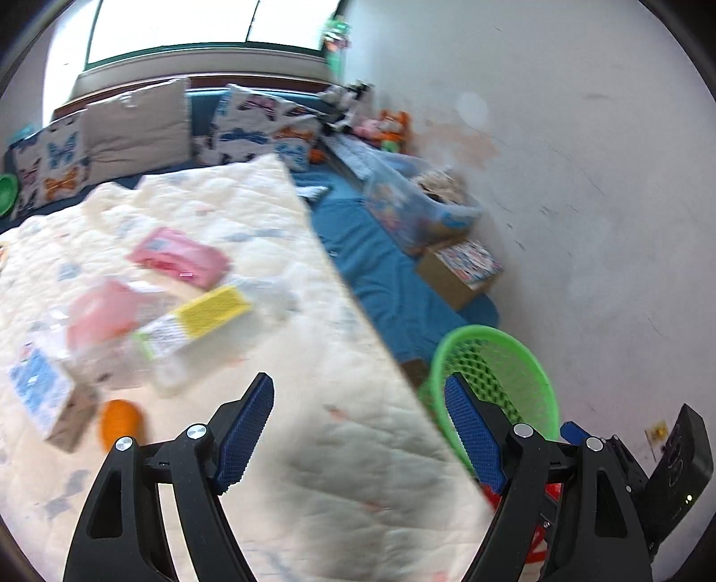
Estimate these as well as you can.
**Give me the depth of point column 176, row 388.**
It's roughly 20cm from the lens.

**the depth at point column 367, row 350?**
Estimated at 30cm.

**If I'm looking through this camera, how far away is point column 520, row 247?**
About 87cm from the camera.

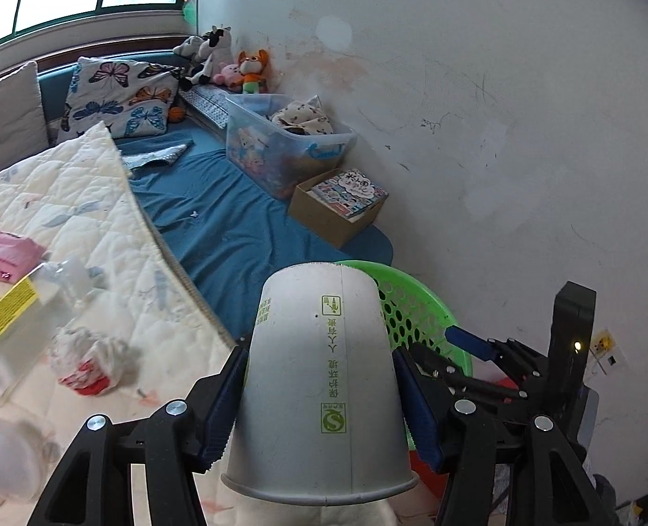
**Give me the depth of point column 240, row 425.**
It's roughly 9cm from the lens.

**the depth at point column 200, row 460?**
Estimated at 6cm.

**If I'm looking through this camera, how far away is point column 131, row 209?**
About 31cm from the camera.

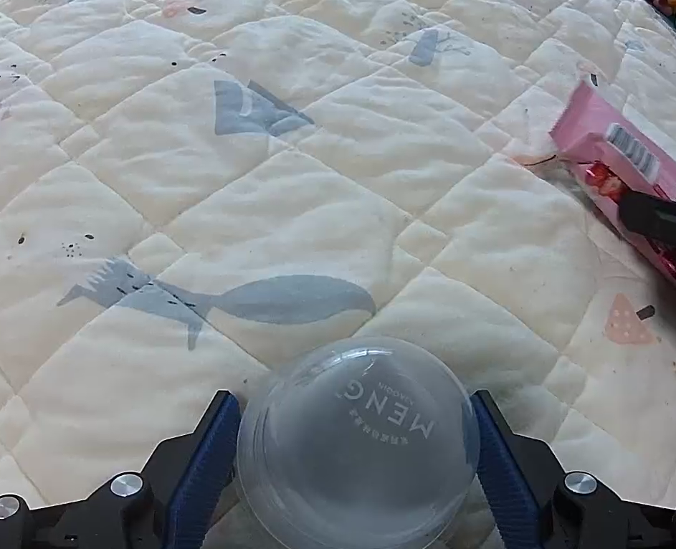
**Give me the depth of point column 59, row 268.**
It's roughly 14cm from the lens.

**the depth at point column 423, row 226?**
Estimated at 16cm.

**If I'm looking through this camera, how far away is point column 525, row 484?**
About 8cm from the camera.

